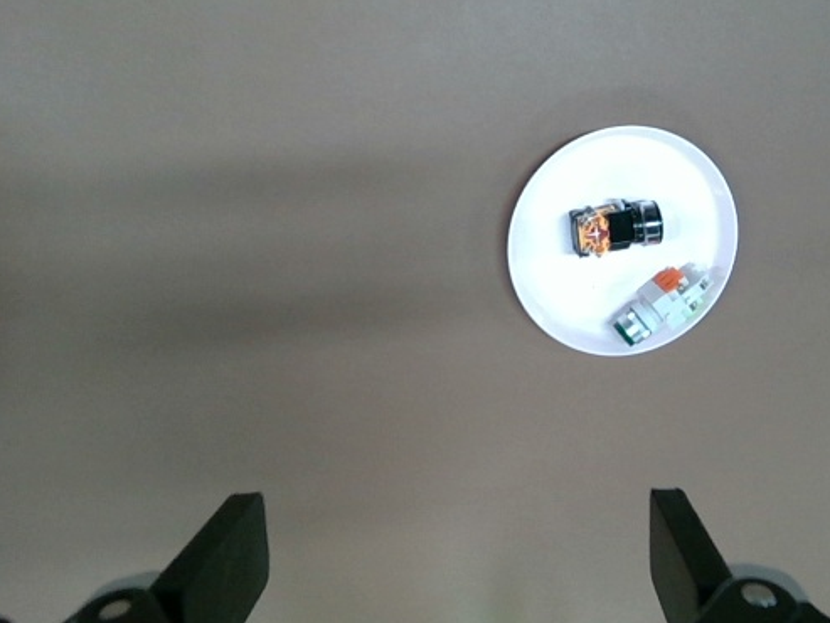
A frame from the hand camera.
**Question:** The white plate at <573, 295> within 750 mm of the fingers' ends? Answer in JSON.
**Answer:** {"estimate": true}

